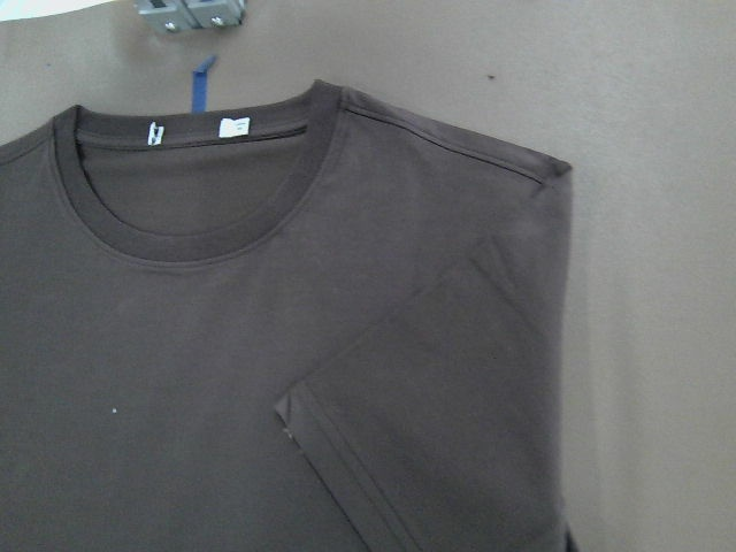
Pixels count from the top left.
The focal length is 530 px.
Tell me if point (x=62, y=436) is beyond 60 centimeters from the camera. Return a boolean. false
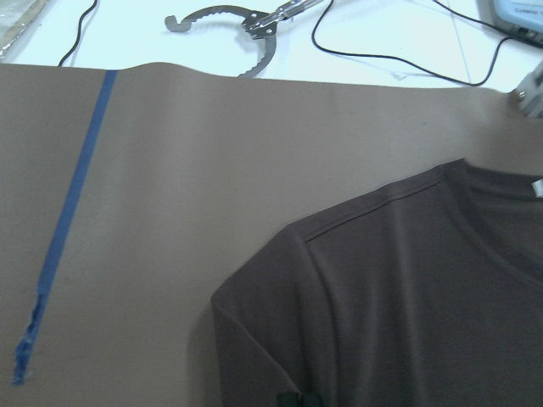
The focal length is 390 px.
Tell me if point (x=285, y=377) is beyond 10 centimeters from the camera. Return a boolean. true
